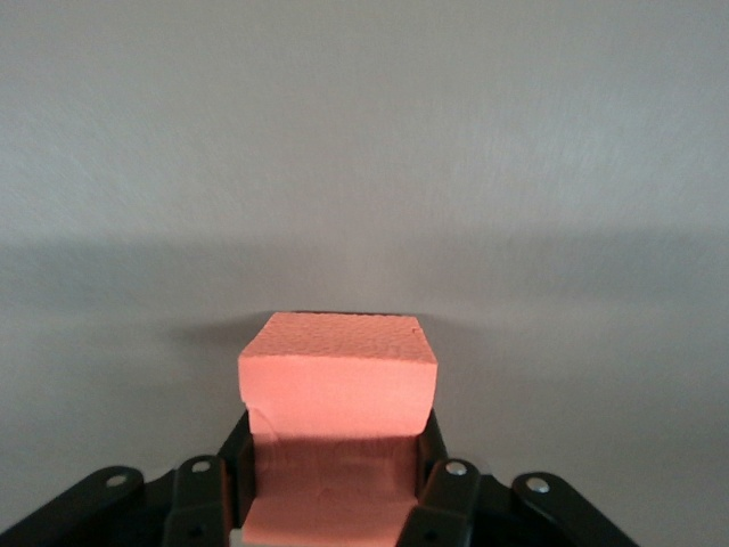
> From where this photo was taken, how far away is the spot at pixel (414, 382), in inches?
About 5.1 inches
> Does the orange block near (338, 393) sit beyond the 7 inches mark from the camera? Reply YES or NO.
NO
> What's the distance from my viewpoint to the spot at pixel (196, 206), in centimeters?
About 18.4 centimeters
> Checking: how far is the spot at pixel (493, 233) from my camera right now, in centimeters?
About 18.8 centimeters
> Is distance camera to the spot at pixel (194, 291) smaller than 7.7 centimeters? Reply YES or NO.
NO
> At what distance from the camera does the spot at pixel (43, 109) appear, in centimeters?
About 17.7 centimeters
